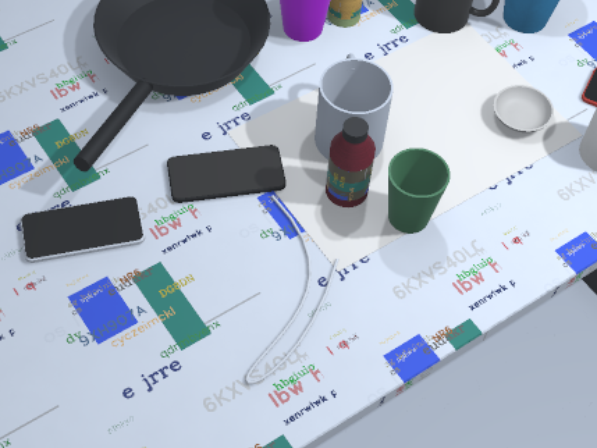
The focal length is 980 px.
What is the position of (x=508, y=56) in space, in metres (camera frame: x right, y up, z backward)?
(0.296, 0.236, -1.394)

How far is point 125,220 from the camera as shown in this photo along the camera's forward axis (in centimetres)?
120.0

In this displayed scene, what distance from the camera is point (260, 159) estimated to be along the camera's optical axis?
1.261 meters

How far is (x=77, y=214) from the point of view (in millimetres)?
1202

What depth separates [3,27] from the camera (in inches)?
54.53

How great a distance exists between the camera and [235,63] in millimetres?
1360

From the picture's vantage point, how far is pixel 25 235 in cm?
118.1

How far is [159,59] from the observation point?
1.358 meters

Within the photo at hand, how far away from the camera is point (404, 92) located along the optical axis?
1.347 metres

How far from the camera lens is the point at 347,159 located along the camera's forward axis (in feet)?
3.807
